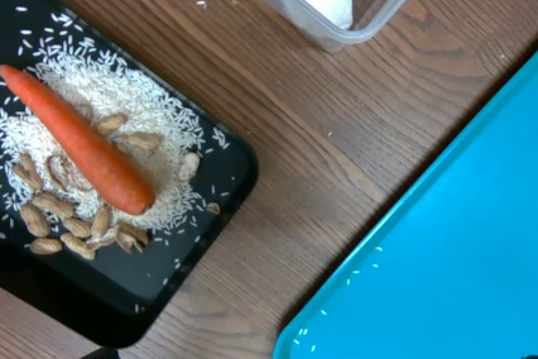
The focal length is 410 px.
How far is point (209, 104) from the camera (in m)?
0.306
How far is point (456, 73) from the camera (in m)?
0.317
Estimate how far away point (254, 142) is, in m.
0.316
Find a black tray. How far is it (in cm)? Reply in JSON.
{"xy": [105, 295], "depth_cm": 32.8}
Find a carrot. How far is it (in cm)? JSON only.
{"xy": [119, 181], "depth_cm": 27.8}
